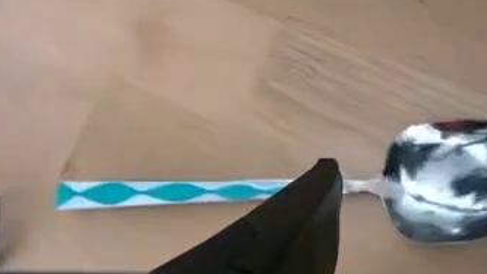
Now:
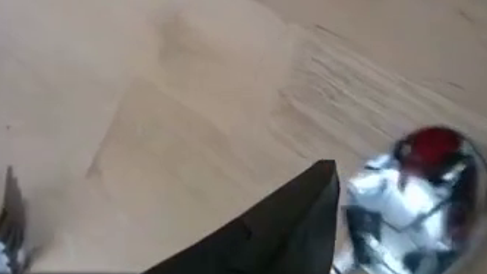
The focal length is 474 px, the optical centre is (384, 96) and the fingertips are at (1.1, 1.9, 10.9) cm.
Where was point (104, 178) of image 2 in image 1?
[80, 174]
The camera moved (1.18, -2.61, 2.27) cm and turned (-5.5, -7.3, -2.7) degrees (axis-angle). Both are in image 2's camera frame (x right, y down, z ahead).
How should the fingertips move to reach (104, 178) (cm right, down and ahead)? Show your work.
Match in image 1: (80, 174)
Lens distortion: small
With the camera's turn undone = (80, 174) rotated by (5.5, 7.3, 2.7) degrees = (160, 112)
Disparity in y = 112 - 178 = -66 px
Pixels from centre = 112 - 96 = 16 px
Depth = (focal length * move down - pixels from centre * move ahead) / disparity = (474 * (-2.61) - 16 * 2.27) / (-66) = (-1237.14 - 36.32) / (-66) = -1273.46 / (-66) = 19.3 cm
Right of the camera = (x - centre x) * depth / focal length = (104 - 384) * 19.3 / 474 = -11.4 cm
Down from the camera = (y - centre y) * depth / focal length = (178 - 96) * 19.3 / 474 = 3.3 cm
Offset = (right, down, depth) - fingertips = (-11.4, 3.3, 19.3) - (1.1, 1.9, 10.9) = (-12.5, 1.4, 8.4) cm
If I closed now, would that point be between the fingertips? no
